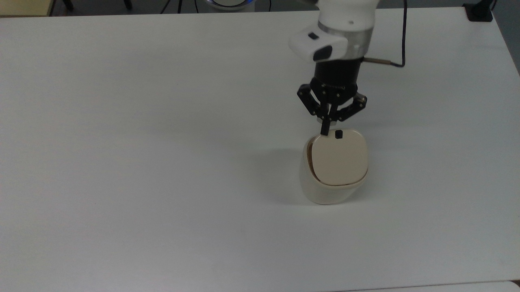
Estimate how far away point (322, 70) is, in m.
0.609
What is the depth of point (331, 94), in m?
0.654
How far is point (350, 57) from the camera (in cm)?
57.1
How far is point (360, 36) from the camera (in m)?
0.550
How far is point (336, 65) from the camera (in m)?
0.588
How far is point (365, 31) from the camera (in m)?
0.548
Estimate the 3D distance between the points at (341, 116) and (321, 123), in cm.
4.6
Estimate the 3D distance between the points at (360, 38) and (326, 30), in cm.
5.4
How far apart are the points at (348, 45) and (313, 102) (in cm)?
16.3
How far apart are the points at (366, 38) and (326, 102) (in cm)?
14.0
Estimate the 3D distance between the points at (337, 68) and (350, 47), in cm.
4.4
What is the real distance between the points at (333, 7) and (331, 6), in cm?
0.4
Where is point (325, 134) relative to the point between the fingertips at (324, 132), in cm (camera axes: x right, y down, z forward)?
0.0, 0.4, -1.1
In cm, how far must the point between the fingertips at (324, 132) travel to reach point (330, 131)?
1.6
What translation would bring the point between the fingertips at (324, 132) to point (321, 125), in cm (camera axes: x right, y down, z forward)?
-0.9, -1.3, -1.6
